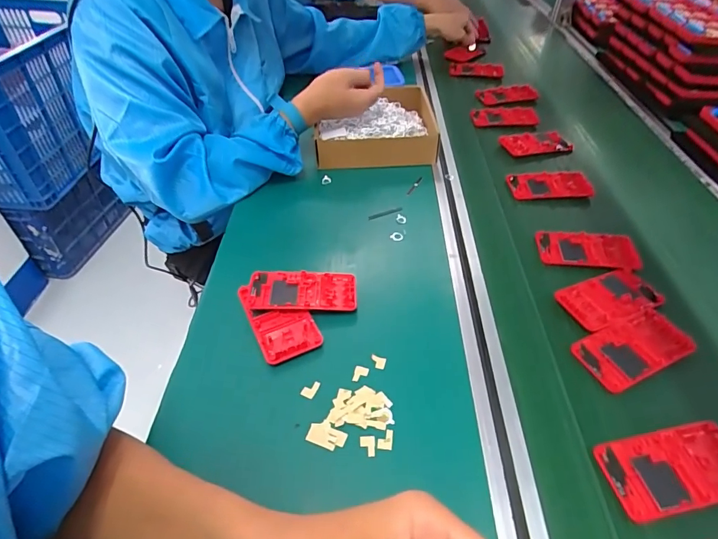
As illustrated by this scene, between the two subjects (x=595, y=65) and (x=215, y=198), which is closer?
(x=215, y=198)

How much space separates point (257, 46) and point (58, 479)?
79.7 centimetres

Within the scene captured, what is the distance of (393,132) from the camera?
2.421ft

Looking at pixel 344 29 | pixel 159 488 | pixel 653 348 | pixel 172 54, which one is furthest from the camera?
pixel 344 29

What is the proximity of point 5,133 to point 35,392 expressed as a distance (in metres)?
1.256

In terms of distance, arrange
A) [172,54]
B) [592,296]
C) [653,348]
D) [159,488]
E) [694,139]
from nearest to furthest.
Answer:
[159,488]
[653,348]
[592,296]
[172,54]
[694,139]

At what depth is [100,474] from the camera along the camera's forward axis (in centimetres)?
29.8

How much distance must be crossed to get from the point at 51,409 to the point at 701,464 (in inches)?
19.52

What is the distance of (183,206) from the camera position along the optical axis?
641mm

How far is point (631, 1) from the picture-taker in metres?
0.969

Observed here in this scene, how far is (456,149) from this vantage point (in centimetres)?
76.0

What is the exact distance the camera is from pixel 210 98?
2.189ft

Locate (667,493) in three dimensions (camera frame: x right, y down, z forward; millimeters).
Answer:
(254, 184, 351)

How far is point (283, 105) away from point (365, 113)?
13.8 cm

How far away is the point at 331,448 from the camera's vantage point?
385 mm

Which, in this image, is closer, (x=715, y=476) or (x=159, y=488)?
(x=159, y=488)

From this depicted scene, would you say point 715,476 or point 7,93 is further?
point 7,93

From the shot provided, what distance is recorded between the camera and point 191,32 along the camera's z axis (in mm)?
665

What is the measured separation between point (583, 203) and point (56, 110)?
4.670ft

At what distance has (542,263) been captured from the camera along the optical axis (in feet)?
1.820

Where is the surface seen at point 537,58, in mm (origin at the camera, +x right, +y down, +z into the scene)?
(556, -657, 1334)

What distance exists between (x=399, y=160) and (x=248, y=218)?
0.261 m

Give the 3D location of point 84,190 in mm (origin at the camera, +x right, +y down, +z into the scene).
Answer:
(-950, -273, 1507)
